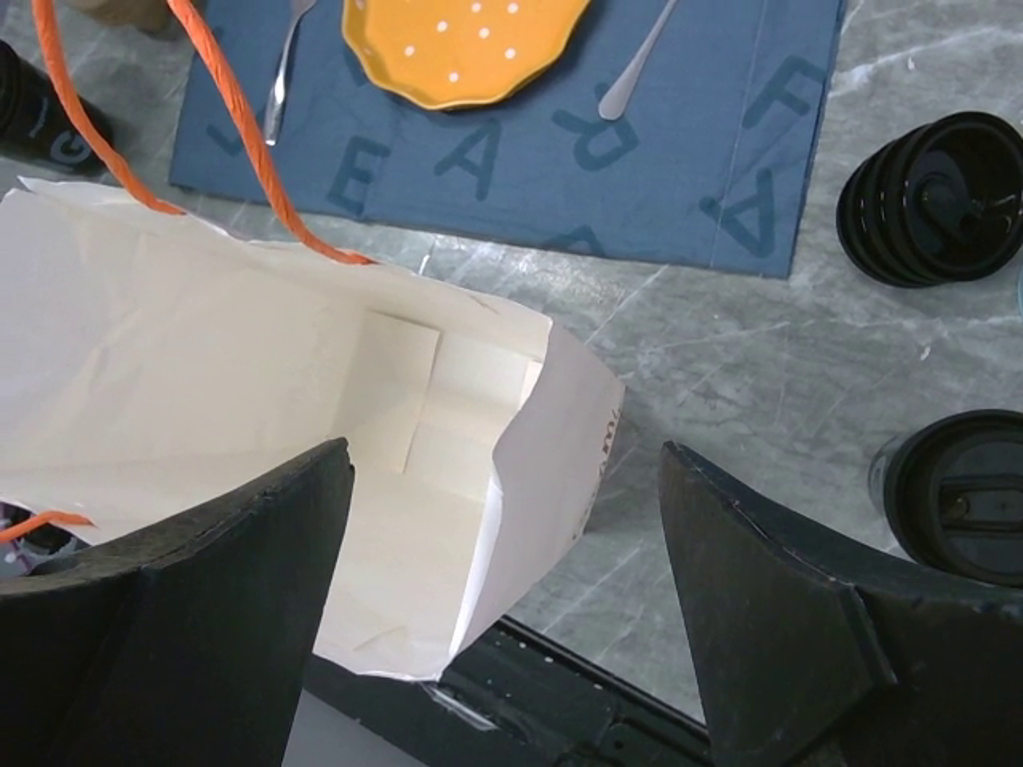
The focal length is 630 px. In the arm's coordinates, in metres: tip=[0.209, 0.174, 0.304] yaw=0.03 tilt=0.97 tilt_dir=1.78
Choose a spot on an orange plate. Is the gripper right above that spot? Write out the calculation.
Orange plate: at (445, 55)
Spot straight below the gripper: (631, 436)
Offset right in the picture ≈ -0.132 m
Offset up in the picture ≈ 0.285 m
Picture right, in the arm's axes = (cos(yaw), sin(yaw)) = (cos(0.03), sin(0.03)) = (1.000, 0.030)
Picture up, in the arm's axes = (-sin(yaw), cos(yaw)) = (-0.030, 1.000)
Move = offset right × picture right + offset up × picture up = -0.132 × (1.000, 0.030) + 0.285 × (-0.030, 1.000) = (-0.141, 0.281) m
Target = tip + move = (0.209, 0.174) + (-0.141, 0.281) = (0.068, 0.455) m
Distance to move = √((-0.141)² + 0.281²) = 0.314 m
Lined up (within 0.02 m)? 0.314 ≥ 0.02, so no
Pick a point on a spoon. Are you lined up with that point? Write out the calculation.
Spoon: at (616, 99)
Spot straight below the gripper: (631, 436)
Offset right in the picture ≈ -0.006 m
Offset up in the picture ≈ 0.237 m
Picture right, in the arm's axes = (cos(yaw), sin(yaw)) = (cos(0.03), sin(0.03)) = (1.000, 0.030)
Picture up, in the arm's axes = (-sin(yaw), cos(yaw)) = (-0.030, 1.000)
Move = offset right × picture right + offset up × picture up = -0.006 × (1.000, 0.030) + 0.237 × (-0.030, 1.000) = (-0.013, 0.237) m
Target = tip + move = (0.209, 0.174) + (-0.013, 0.237) = (0.196, 0.411) m
Distance to move = √((-0.013)² + 0.237²) = 0.237 m
Lined up (within 0.02 m)? 0.237 ≥ 0.02, so no
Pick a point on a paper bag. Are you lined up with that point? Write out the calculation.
Paper bag: at (179, 355)
Spot straight below the gripper: (631, 436)
Offset right in the picture ≈ -0.203 m
Offset up in the picture ≈ 0.043 m
Picture right, in the arm's axes = (cos(yaw), sin(yaw)) = (cos(0.03), sin(0.03)) = (1.000, 0.030)
Picture up, in the arm's axes = (-sin(yaw), cos(yaw)) = (-0.030, 1.000)
Move = offset right × picture right + offset up × picture up = -0.203 × (1.000, 0.030) + 0.043 × (-0.030, 1.000) = (-0.204, 0.037) m
Target = tip + move = (0.209, 0.174) + (-0.204, 0.037) = (0.005, 0.211) m
Distance to move = √((-0.204)² + 0.037²) = 0.207 m
Lined up (within 0.02 m)? 0.207 ≥ 0.02, so no
